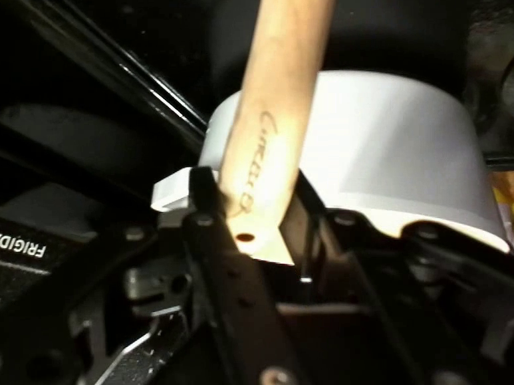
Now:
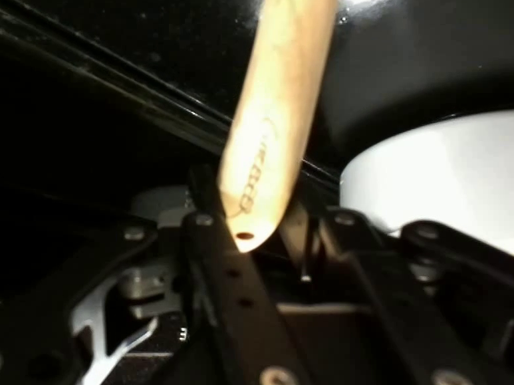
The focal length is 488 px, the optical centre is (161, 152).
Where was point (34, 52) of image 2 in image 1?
out of view
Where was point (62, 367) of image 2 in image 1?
on the gripper
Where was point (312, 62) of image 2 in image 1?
moved
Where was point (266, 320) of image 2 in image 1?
on the gripper
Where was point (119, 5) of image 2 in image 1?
out of view
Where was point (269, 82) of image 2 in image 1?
moved
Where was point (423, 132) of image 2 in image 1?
hidden
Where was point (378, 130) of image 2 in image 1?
hidden
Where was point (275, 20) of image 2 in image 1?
moved
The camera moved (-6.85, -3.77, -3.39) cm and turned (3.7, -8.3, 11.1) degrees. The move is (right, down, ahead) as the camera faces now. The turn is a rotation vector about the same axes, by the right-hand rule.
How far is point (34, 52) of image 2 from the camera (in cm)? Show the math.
Match in image 1: out of view, so can't triangulate
Depth ≈ 28.3 cm
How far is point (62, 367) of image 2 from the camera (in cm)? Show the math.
Match in image 1: it moves with the camera, so can't triangulate
Depth ≈ 8.4 cm
